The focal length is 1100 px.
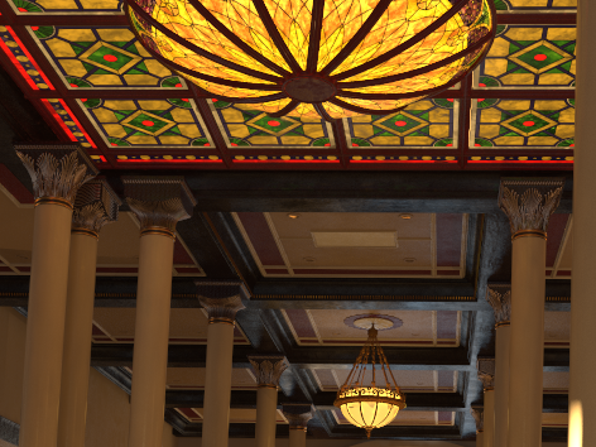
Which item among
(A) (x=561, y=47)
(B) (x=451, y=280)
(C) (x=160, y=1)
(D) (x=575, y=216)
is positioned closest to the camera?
(D) (x=575, y=216)

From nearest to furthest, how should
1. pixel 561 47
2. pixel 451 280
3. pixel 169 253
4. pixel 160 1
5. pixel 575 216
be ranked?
pixel 575 216 < pixel 160 1 < pixel 561 47 < pixel 169 253 < pixel 451 280

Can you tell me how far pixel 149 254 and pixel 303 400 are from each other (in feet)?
37.2

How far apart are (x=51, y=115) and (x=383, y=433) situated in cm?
1672

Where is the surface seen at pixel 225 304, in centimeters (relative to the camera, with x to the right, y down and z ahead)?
(-100, 110, 1535)

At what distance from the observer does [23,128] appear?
11.5m

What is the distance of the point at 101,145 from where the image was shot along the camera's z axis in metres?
12.2

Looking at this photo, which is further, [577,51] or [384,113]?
[384,113]

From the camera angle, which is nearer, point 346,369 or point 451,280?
point 451,280

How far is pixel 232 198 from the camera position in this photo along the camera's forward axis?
12.6 metres

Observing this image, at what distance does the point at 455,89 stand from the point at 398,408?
7.97 meters

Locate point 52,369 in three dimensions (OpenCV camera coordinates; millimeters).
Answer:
(-2386, 1408, 10920)

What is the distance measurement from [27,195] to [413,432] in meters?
15.0

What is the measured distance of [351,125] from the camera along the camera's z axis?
11467 mm

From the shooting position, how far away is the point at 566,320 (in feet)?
57.3

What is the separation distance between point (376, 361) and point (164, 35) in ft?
36.0

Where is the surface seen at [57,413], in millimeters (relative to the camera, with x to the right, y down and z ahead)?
(-2351, 1833, 10872)

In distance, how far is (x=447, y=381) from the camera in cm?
2196

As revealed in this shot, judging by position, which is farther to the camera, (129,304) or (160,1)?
(129,304)

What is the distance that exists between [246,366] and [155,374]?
8.57 m

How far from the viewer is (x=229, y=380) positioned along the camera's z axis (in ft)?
49.5

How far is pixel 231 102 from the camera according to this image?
33.4 ft

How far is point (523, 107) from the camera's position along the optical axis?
1089 centimetres
